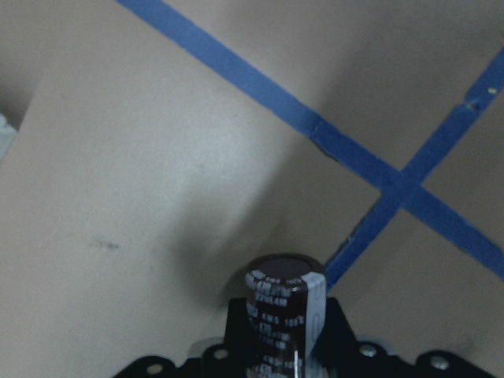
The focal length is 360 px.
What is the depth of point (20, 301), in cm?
17.6
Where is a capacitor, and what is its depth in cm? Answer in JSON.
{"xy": [286, 283], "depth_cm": 13.5}
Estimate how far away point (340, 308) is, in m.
0.15
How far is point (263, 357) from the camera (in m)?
0.14
